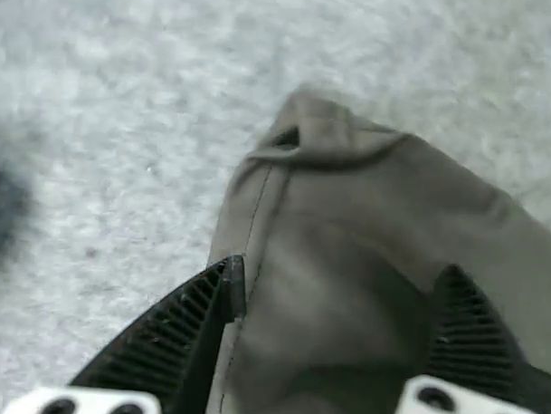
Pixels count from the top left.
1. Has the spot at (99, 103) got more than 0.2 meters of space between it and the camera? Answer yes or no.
No
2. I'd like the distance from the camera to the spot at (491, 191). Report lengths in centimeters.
~14.6 centimeters
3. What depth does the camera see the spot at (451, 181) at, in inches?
~5.6 inches
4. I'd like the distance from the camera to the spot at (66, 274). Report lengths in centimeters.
~14.5 centimeters
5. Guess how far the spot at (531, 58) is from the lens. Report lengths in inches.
~5.3 inches
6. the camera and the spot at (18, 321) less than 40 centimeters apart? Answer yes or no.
Yes
